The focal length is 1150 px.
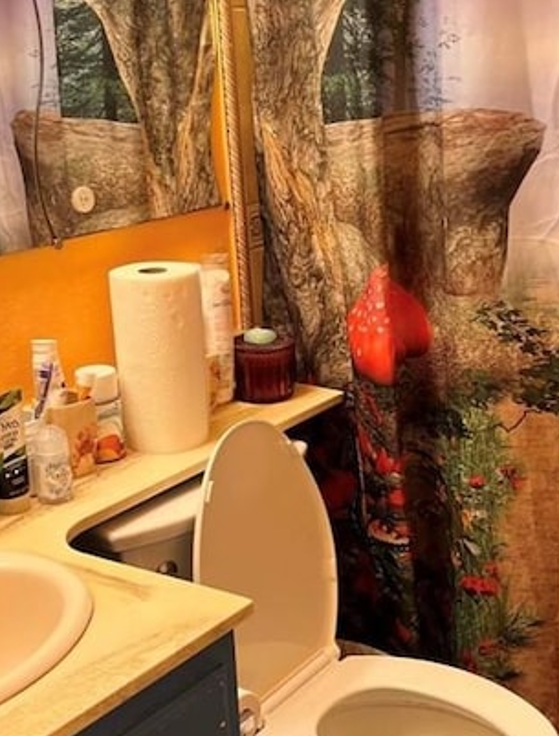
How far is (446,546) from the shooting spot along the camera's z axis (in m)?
2.06

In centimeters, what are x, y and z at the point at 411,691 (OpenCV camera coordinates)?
(21, 52, 184)

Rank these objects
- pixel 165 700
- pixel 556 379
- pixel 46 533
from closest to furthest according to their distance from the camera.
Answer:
pixel 165 700
pixel 46 533
pixel 556 379

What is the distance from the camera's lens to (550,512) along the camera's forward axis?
77.1 inches

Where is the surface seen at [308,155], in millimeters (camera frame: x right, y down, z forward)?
(52, -369, 2009)

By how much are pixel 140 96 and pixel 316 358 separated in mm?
559

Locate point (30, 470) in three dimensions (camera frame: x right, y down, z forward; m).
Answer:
(-0.35, 0.15, 1.67)

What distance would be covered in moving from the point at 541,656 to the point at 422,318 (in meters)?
0.65

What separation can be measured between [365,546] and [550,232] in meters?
0.68

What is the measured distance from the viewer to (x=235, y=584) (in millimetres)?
1744

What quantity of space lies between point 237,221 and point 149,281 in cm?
39

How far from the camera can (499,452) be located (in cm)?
196

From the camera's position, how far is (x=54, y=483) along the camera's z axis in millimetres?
1670

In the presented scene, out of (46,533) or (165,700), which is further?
(46,533)

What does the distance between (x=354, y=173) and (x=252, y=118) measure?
0.25 m

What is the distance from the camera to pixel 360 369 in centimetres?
201

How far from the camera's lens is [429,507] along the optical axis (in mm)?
2062

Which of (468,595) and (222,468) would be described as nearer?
(222,468)

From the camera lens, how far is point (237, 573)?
1.75 m

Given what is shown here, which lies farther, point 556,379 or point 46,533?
point 556,379

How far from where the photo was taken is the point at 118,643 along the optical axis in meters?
1.31

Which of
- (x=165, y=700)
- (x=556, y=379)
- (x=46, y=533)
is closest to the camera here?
(x=165, y=700)

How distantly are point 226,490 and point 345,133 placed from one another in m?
0.65
